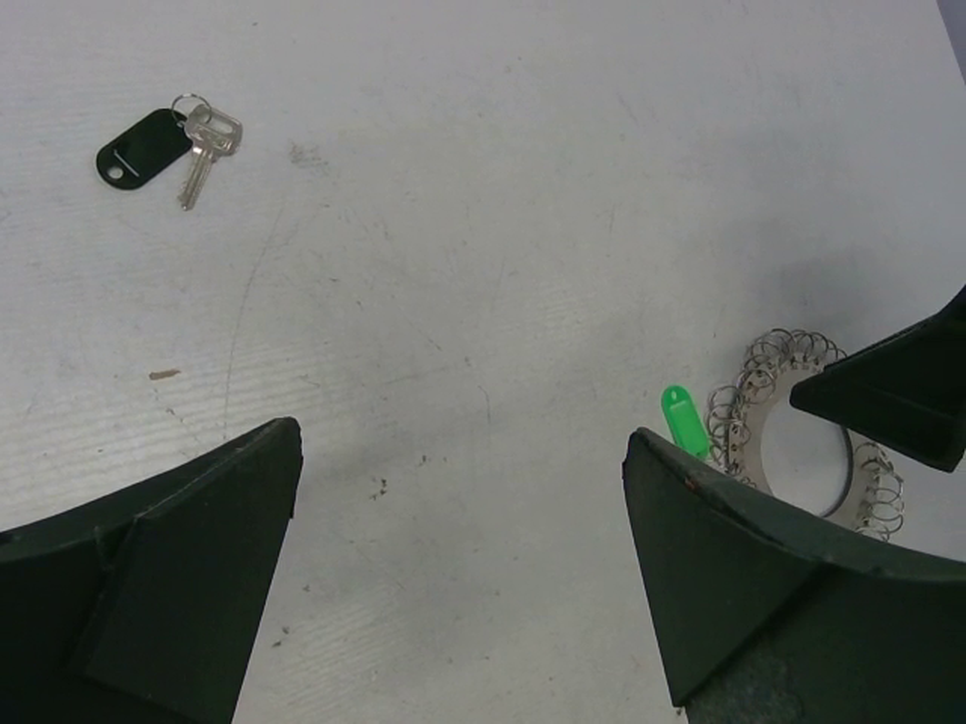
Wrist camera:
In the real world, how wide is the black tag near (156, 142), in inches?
0.9
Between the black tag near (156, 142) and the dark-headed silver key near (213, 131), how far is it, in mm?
27
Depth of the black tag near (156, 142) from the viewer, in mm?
279
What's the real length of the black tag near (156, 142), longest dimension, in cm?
4.4
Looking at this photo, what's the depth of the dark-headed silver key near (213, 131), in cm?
29.0
